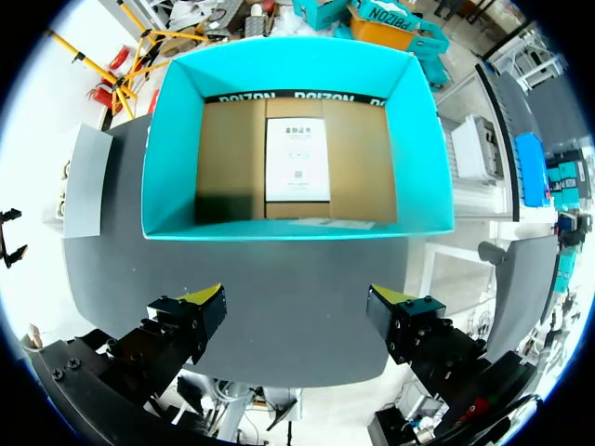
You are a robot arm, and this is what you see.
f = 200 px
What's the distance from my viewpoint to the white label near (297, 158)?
349 mm
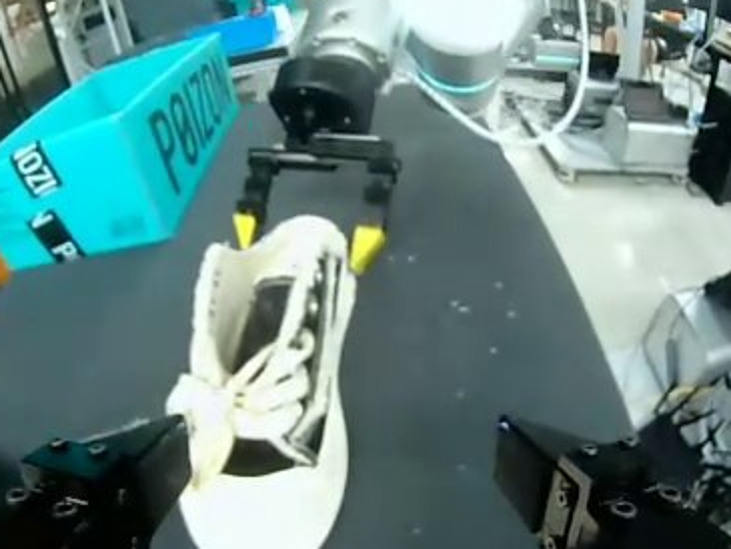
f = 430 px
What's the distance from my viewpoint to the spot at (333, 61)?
302 mm
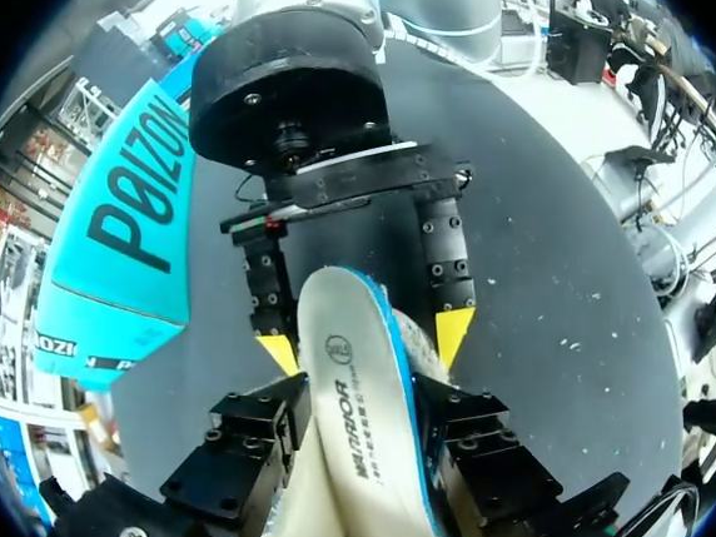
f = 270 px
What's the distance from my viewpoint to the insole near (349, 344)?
107 mm
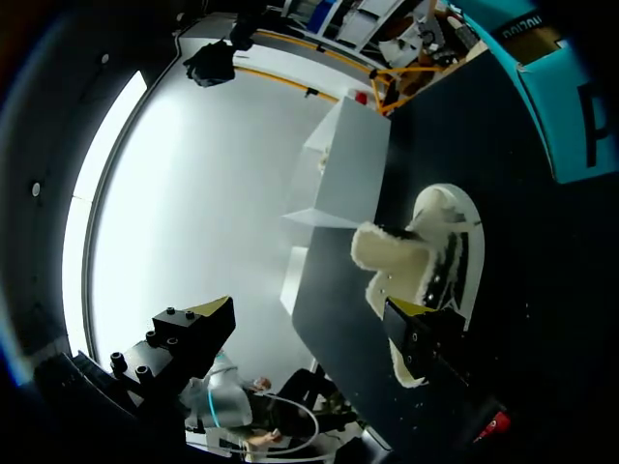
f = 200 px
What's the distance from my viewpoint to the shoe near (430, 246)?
173 mm
